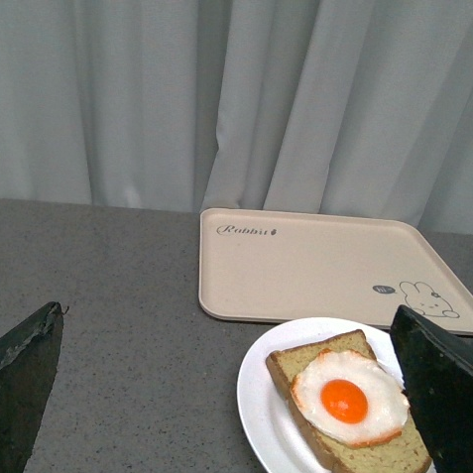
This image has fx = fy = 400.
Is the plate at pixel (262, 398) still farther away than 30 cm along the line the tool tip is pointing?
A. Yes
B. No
B.

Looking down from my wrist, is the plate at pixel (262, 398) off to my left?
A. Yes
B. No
B.

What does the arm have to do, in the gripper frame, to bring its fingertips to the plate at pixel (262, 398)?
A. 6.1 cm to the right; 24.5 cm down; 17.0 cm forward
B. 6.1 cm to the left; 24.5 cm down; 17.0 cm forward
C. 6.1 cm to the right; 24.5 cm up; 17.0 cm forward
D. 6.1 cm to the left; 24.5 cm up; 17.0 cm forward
A.

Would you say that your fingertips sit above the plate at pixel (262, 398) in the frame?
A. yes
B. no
A.

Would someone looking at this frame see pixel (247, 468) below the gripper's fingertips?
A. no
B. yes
B.

